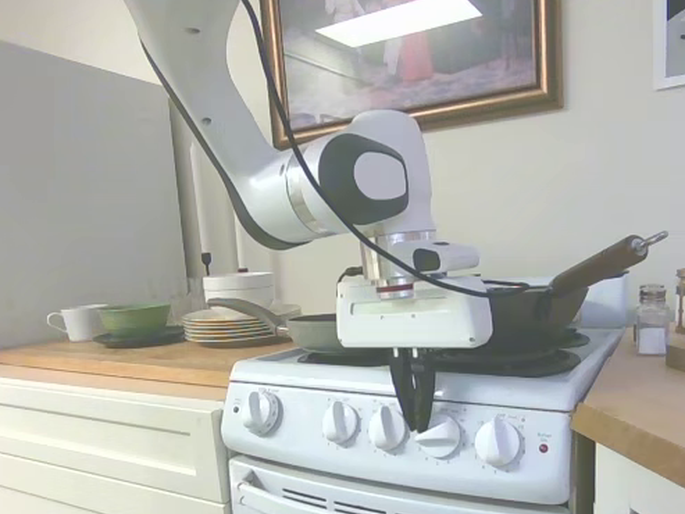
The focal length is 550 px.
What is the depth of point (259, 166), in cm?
56.1
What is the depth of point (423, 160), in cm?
58.9
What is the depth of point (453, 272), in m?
0.559
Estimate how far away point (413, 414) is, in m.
0.632
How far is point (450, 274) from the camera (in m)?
0.561
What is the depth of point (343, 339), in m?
0.669
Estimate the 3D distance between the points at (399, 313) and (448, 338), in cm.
6.8
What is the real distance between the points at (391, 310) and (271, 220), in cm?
16.2
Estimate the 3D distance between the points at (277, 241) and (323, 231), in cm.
7.0
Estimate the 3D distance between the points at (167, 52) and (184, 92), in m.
0.042
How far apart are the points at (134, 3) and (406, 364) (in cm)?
41.5
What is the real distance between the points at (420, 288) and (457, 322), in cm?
5.4
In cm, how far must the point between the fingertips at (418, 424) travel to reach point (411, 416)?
1.5
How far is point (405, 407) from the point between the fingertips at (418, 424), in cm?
2.6
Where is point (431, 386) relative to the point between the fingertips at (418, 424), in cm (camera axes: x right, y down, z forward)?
1.4, -4.4, -0.8
